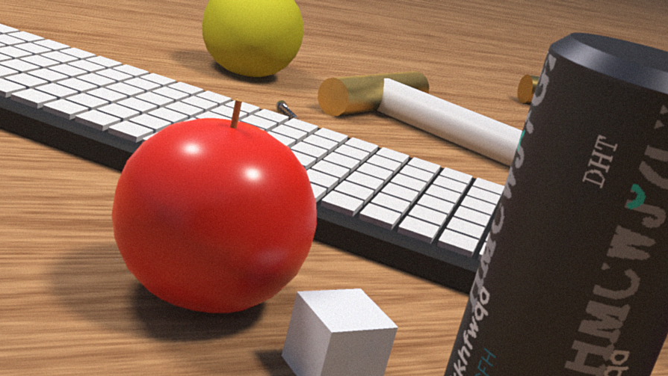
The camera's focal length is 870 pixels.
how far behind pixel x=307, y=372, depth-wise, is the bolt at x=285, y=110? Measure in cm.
28.7

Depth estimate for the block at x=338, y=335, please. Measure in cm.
27.6

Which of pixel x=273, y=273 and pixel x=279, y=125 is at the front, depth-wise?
pixel x=273, y=273

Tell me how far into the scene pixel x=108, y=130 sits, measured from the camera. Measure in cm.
42.9

